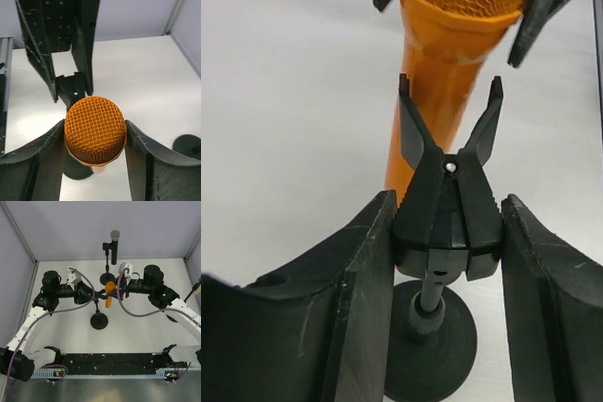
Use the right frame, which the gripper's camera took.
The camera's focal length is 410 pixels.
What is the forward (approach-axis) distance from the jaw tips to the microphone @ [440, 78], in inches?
1.7
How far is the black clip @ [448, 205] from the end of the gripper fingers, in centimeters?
1.9
